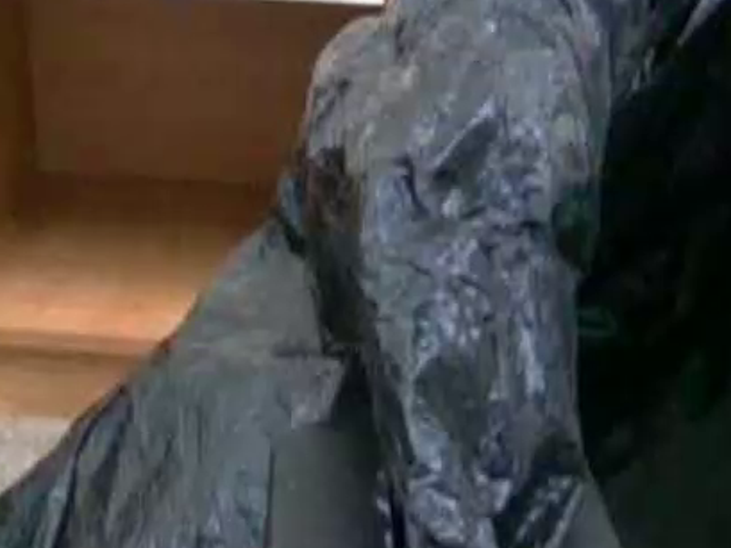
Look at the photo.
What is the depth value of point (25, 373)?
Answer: approximately 28.1 in
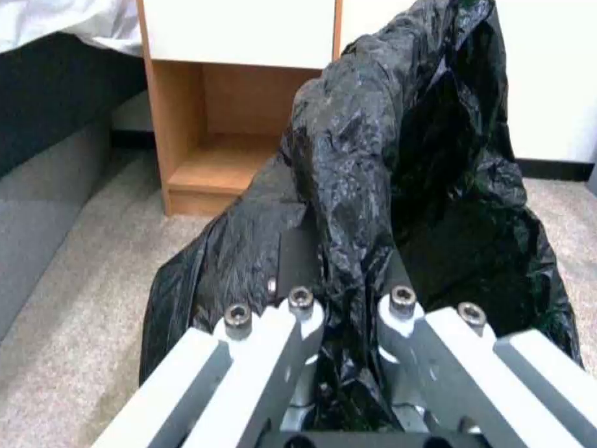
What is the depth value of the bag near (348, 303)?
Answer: approximately 4.0 in
